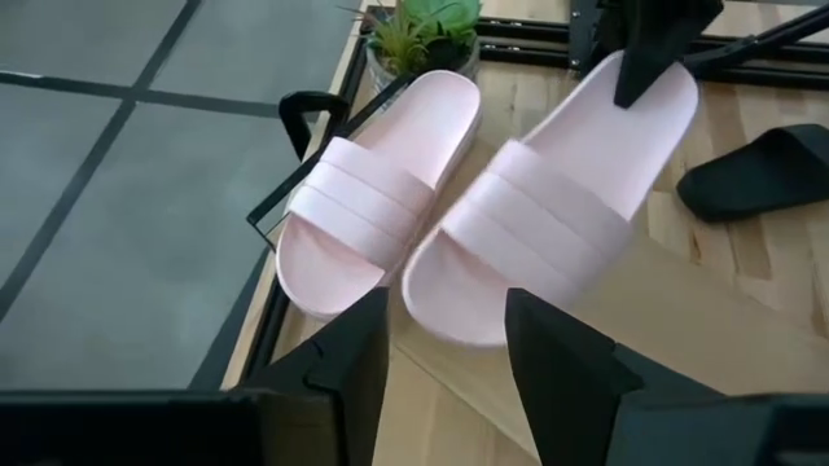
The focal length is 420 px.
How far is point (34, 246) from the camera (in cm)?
151.8
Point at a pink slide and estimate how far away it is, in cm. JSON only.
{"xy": [531, 233], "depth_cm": 24.0}
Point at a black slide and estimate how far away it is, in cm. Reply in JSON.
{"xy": [764, 179], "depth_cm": 49.6}
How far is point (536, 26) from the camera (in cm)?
65.2
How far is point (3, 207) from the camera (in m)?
1.602
